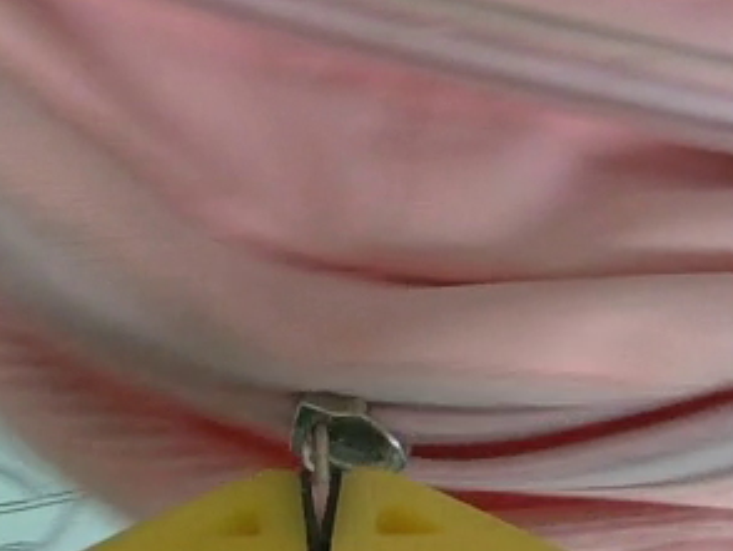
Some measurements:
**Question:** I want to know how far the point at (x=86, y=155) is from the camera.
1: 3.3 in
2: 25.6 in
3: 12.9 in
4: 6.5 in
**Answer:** 4

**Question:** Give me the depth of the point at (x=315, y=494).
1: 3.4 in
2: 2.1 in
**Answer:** 1

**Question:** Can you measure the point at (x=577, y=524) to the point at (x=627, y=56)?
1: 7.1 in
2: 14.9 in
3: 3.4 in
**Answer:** 3

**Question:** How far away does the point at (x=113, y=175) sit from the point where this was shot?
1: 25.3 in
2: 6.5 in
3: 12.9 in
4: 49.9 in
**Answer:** 2

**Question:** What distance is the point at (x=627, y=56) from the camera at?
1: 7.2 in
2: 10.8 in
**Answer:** 1

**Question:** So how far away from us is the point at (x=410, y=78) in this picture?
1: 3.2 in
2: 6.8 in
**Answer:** 2

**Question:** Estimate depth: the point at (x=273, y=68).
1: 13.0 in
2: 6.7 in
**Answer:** 2

